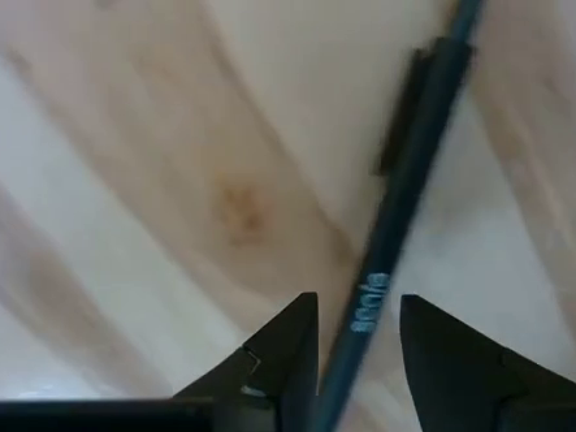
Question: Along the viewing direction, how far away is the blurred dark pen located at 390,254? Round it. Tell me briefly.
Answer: About 11cm.

